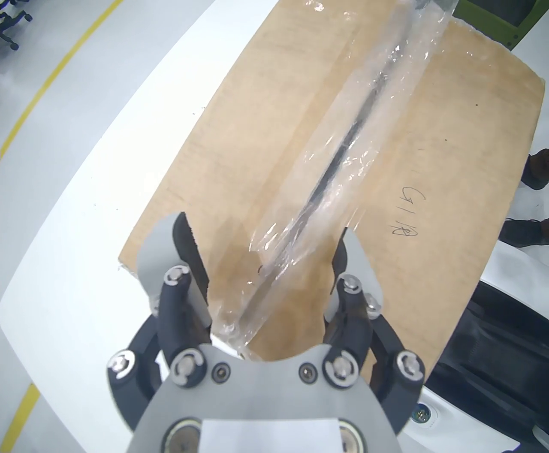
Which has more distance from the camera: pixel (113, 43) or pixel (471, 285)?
Pixel (113, 43).

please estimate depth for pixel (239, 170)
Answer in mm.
Roughly 164 mm.

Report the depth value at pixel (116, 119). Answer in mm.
Roughly 400 mm.

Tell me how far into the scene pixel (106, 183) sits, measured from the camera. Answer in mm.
Roughly 385 mm.

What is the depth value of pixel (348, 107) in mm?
Roughly 155 mm.

